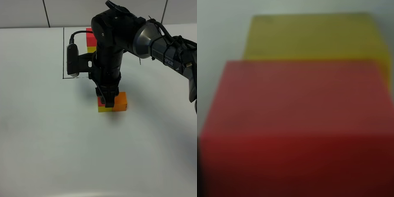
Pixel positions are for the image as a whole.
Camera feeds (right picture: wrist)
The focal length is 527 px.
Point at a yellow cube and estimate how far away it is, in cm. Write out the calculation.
Position in the image: (316, 41)
Endpoints: (250, 26), (390, 53)
Span in the image = √((390 − 250)² + (53 − 26)²) = 143 px
Actual span ≈ 4.6 cm
Distance = focal length × actual span / span in the image = 527 × 4.6 / 143 = 17.0 cm
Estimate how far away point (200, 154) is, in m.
0.111
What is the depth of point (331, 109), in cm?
12.5
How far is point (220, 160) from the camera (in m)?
0.112
